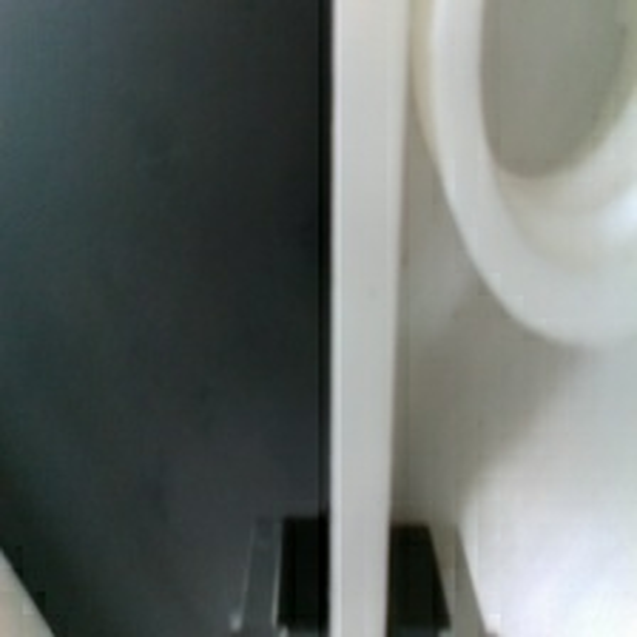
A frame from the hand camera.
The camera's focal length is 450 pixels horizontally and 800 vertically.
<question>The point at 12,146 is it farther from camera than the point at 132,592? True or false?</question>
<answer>false</answer>
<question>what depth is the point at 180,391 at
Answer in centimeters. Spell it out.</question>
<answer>eleven centimetres</answer>
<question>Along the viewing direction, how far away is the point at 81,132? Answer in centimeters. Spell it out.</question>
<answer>ten centimetres</answer>
